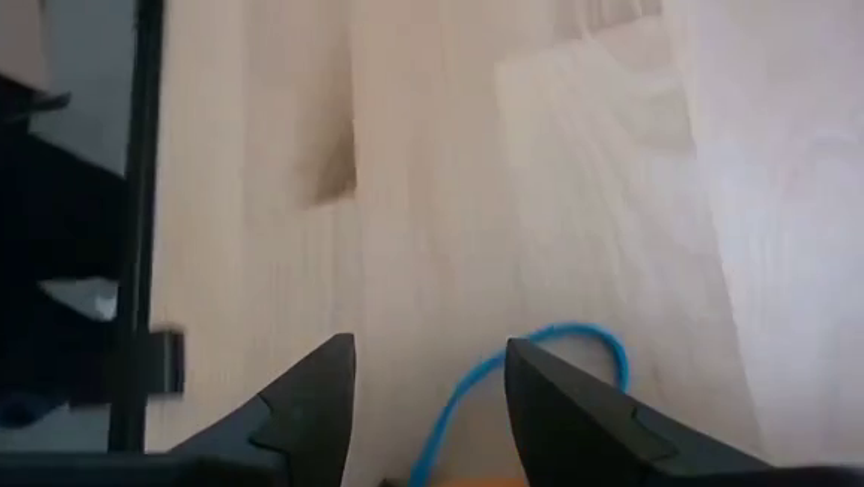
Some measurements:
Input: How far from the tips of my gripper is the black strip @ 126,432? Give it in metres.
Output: 0.134 metres.
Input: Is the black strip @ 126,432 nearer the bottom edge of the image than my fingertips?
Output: Yes.
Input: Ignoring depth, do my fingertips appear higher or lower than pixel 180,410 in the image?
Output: Higher.
